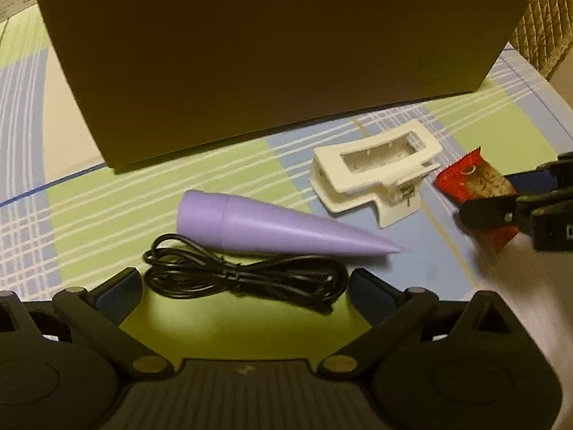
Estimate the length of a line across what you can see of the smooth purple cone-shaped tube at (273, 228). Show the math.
Physical size ~ 10.5 cm
Edges: (177, 216), (396, 244)
Size in the image = sqrt((396 - 177)**2 + (244 - 216)**2) = 221 px
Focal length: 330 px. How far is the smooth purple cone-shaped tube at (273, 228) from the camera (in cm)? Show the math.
Distance from the camera = focal length * physical size / size in the image = 330 * 10.5 / 221 = 15.7 cm
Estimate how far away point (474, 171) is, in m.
0.18
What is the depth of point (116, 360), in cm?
6.1
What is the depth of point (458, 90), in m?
0.24
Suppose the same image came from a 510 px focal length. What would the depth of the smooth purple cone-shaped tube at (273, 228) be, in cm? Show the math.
Distance from the camera = focal length * physical size / size in the image = 510 * 10.5 / 221 = 24.2 cm
